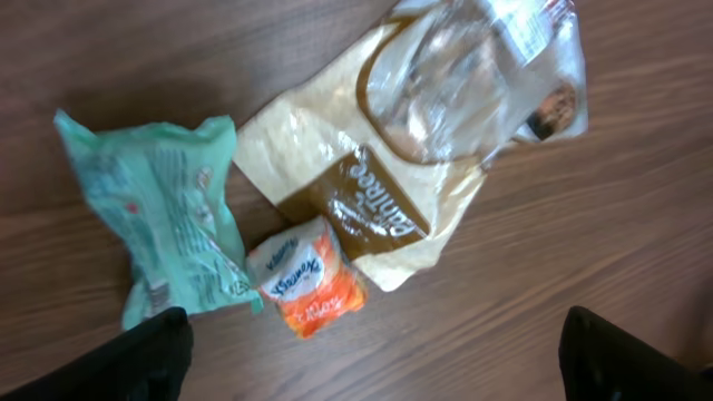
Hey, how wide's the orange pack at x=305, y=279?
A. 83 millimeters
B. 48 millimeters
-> B
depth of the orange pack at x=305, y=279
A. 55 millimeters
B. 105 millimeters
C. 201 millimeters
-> C
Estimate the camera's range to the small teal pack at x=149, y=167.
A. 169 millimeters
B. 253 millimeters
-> A
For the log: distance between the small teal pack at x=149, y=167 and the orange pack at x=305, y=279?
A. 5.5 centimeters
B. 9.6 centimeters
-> B
